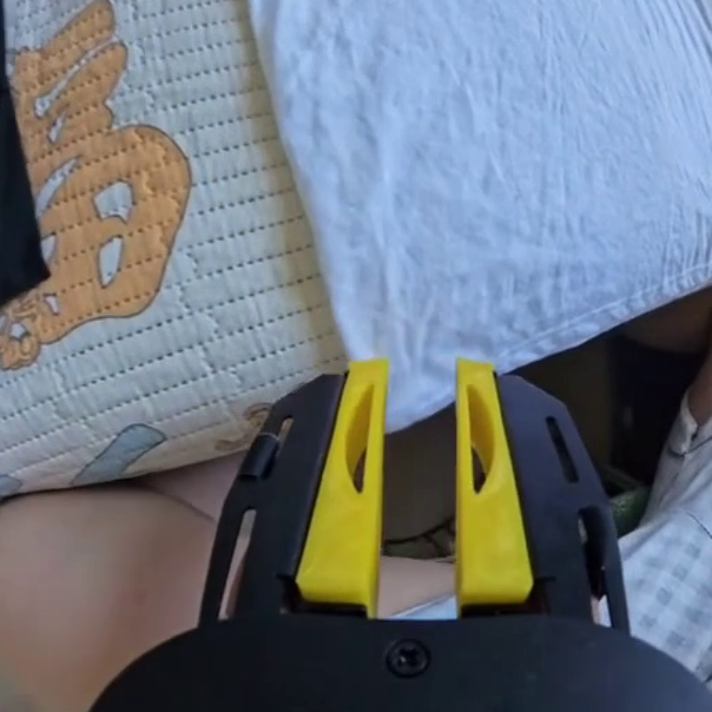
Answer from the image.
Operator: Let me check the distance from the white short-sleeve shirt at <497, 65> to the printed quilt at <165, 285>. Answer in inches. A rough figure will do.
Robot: ~10 inches
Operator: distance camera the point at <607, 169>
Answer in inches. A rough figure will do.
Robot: ~10 inches
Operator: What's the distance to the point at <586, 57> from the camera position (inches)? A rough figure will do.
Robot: ~9 inches
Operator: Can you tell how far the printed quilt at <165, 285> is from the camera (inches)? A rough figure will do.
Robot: ~7 inches
